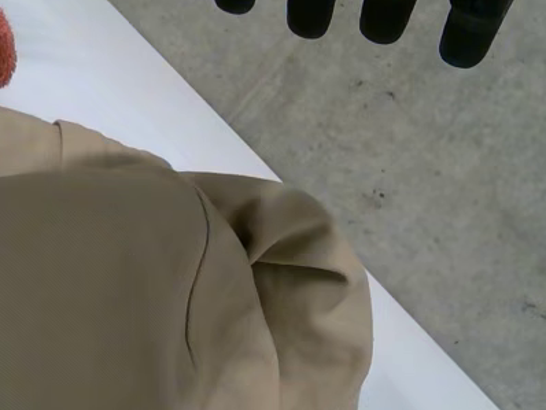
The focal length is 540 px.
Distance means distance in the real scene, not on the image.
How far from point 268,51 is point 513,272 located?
1.275 feet

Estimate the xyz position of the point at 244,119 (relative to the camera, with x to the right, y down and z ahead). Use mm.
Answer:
(-39, -112, 722)

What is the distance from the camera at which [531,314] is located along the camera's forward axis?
627 millimetres

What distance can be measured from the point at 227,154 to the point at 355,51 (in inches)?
7.58

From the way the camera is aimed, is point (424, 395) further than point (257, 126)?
No

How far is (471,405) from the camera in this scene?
59.9 cm

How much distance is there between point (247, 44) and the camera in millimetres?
704

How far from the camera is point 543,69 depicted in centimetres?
58.7

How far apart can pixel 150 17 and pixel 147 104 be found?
0.208 meters

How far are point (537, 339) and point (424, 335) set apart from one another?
0.118 meters

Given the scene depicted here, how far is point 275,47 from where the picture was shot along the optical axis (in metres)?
0.691

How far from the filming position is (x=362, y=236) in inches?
26.99

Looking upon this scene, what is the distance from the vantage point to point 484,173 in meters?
0.623

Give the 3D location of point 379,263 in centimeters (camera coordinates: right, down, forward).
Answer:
(12.9, 7.3, 68.3)

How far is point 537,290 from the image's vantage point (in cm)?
62.1

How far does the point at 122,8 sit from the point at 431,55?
0.427 meters

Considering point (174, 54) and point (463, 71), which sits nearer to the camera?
point (463, 71)

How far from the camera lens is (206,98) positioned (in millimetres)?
737

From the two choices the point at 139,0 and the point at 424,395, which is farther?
the point at 139,0

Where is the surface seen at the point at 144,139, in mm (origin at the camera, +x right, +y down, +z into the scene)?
(-132, -68, 547)

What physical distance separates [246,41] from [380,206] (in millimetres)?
270
